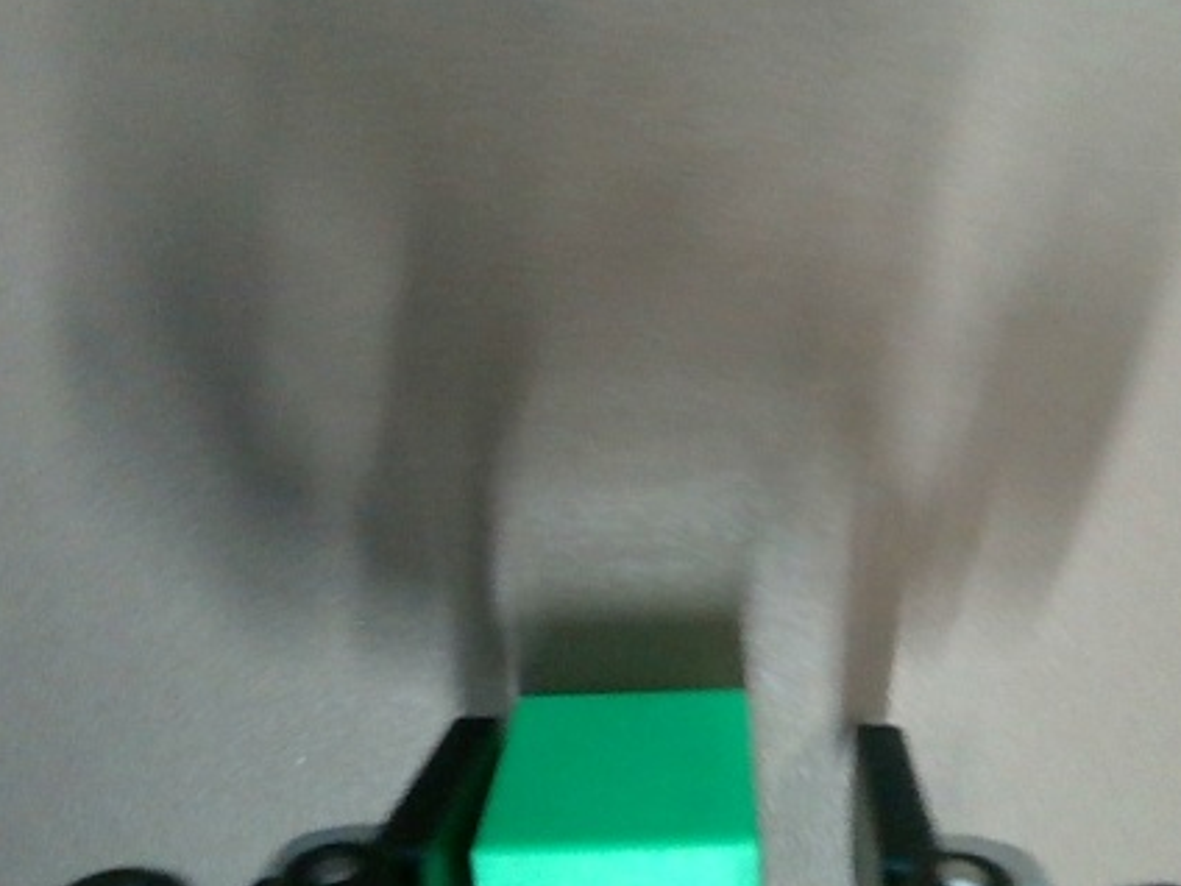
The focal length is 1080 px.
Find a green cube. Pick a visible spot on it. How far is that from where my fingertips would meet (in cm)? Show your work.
Where the fingertips would meet: at (673, 829), depth ~ 16.4 cm
Green cube: at (616, 870), depth ~ 12.3 cm
Forward = object depth - fingertip depth = 12.3 - 16.4 = -4.1 cm
Right of the fingertips ~ -0.4 cm
Down from the fingertips ~ -1.1 cm
Total distance = sqrt(forward**2 + right**2 + down**2) = sqrt((-4.1)**2 + (-0.4)**2 + (-1.1)**2) = 4.3 cm
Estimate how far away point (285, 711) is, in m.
0.163
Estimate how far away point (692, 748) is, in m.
0.142
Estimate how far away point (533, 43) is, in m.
0.131
